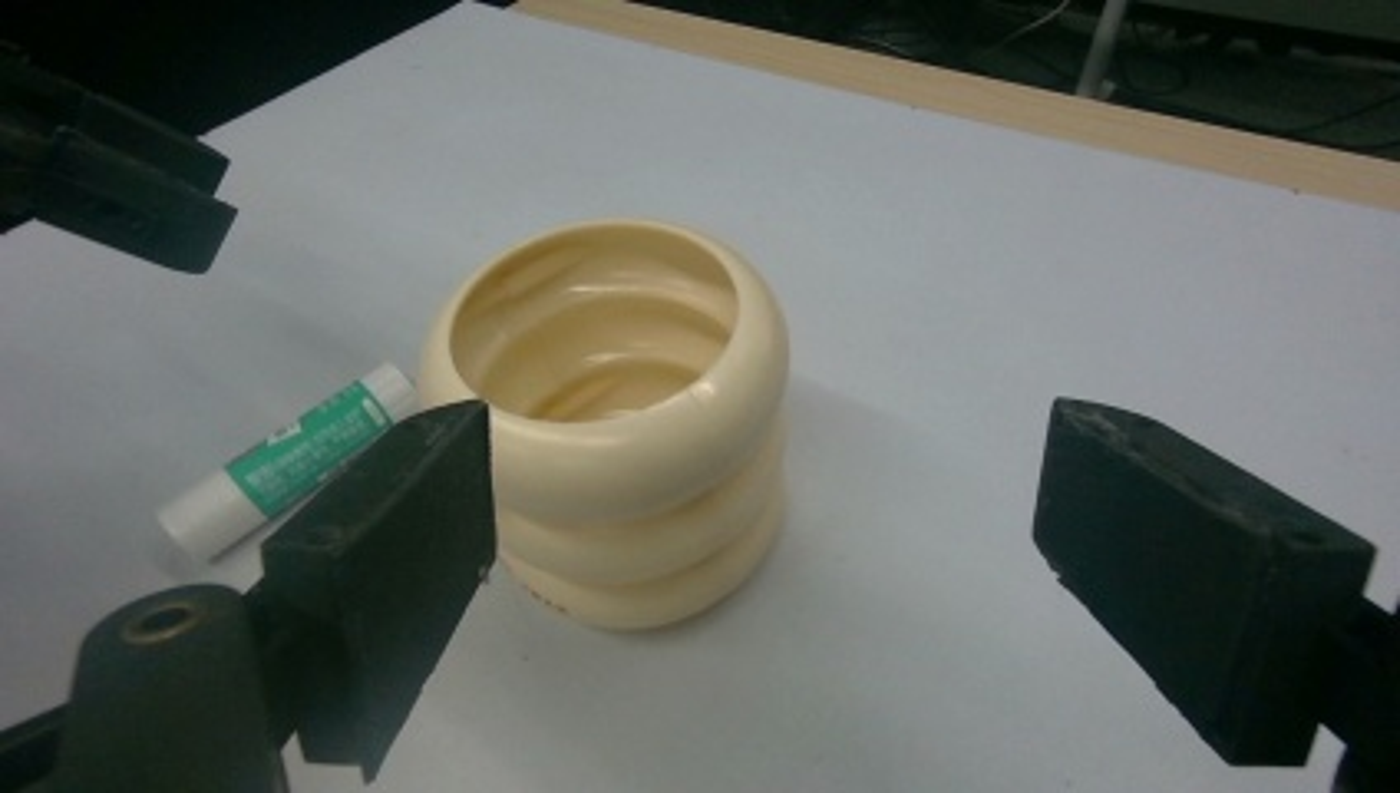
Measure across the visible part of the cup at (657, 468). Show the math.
Real size ≈ 12.4 cm
Opposite edges: (542, 234), (721, 599)
Size in the image = √((721 - 542)² + (599 - 234)²) = 407 px
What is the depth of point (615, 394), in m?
0.251
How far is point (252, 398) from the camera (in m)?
0.317
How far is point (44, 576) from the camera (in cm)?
26.5
